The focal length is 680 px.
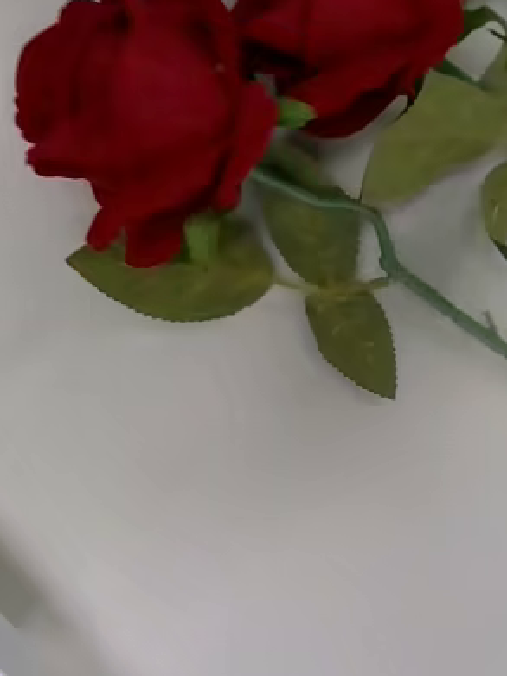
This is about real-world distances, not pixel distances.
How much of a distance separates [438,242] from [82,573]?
200 mm

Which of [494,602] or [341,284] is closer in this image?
[341,284]

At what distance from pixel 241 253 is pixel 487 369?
0.414 ft

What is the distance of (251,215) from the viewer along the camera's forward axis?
25.4 centimetres

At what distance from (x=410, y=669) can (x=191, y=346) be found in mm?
210

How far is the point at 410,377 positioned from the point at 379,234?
0.068 metres

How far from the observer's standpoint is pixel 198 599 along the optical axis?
304 millimetres

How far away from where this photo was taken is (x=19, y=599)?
0.284m

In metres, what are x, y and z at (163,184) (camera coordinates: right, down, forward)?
(-0.025, -0.043, 0.186)

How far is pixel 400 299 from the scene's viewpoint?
0.280 meters

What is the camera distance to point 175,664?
12.29 inches

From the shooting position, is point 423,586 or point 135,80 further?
point 423,586

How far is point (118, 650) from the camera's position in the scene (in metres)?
0.303

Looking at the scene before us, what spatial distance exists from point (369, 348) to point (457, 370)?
0.045m

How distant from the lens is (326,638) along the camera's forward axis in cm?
32.7

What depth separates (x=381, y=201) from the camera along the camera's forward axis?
0.259 metres

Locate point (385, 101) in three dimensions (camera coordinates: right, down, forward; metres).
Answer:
(0.043, -0.077, 0.214)

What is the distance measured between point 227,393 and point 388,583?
0.426 ft

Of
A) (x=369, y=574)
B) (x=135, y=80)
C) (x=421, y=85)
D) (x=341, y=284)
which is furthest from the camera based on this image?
(x=369, y=574)

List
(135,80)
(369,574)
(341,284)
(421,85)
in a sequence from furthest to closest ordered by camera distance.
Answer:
(369,574) > (341,284) > (421,85) > (135,80)

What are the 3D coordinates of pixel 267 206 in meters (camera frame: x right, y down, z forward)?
(0.005, -0.048, 0.246)

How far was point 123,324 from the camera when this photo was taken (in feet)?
0.847

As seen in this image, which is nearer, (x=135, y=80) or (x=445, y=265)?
(x=135, y=80)
